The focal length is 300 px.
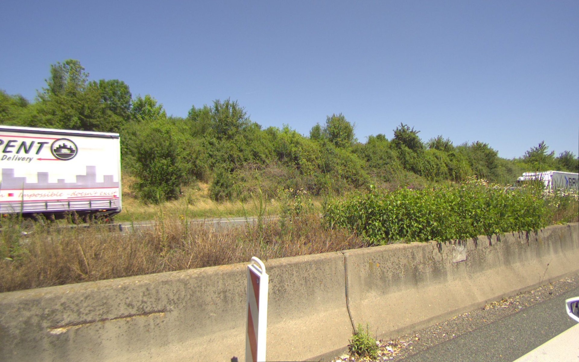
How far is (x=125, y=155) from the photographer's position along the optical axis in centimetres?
1204

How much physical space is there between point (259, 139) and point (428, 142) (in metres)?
32.2

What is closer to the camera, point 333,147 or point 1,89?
point 1,89

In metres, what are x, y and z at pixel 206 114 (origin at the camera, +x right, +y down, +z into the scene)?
(-8.62, -6.64, 30.01)

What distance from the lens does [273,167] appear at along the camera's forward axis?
28.4 m

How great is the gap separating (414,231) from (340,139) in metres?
34.7

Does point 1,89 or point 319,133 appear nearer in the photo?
point 1,89

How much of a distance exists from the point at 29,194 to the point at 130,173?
3.22 m

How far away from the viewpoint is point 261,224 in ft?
12.8

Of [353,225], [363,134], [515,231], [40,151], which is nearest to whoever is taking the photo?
[353,225]

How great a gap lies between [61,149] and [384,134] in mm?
47367

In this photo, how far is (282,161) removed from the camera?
3052cm

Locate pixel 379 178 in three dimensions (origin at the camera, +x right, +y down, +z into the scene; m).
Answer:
(10.49, -0.52, 35.41)

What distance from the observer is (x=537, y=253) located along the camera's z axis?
4971 millimetres

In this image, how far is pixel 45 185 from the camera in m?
10.7

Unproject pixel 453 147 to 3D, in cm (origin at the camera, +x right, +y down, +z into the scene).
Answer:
(2676, -559, 4923)

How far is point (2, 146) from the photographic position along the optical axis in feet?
33.2

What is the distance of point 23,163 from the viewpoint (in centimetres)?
1039

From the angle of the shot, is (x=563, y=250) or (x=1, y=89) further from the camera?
(x=1, y=89)

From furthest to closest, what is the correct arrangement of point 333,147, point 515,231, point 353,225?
point 333,147 > point 515,231 > point 353,225

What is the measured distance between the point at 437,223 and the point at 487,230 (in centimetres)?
109

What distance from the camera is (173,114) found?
33.8 metres

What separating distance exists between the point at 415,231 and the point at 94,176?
39.3 feet
